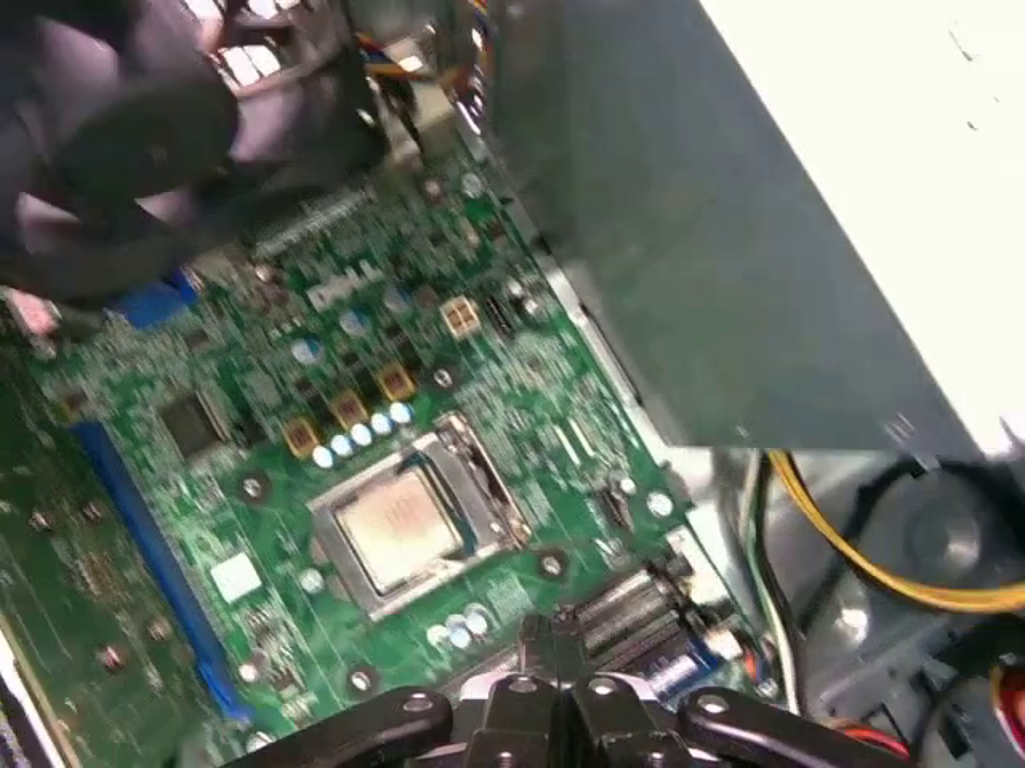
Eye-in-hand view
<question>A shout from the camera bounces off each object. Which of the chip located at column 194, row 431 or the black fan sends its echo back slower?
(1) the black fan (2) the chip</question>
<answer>2</answer>
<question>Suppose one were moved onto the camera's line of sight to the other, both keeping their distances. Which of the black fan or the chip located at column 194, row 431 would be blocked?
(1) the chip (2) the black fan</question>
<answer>1</answer>
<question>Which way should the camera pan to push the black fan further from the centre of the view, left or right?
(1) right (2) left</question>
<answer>1</answer>
